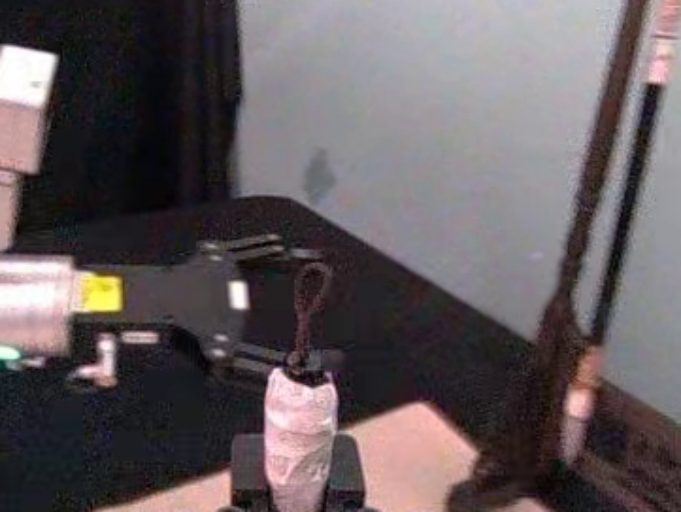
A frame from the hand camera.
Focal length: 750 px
Tell me if the surface at (647, 210) is nearer to the camera than 80 centimetres. Reply YES or NO. YES
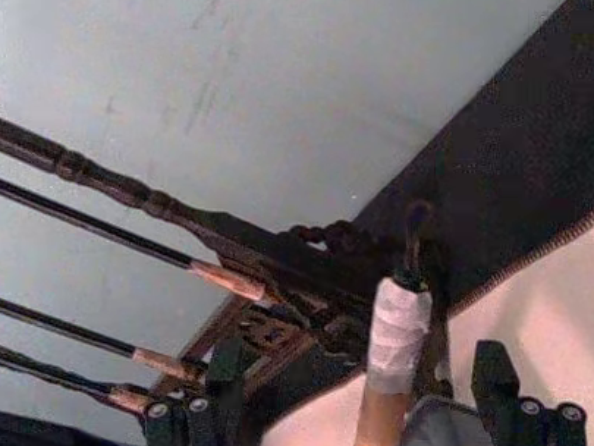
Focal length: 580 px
Tell me if the surface at (449, 278) is nearer to the camera than 63 centimetres. Reply YES or NO. YES
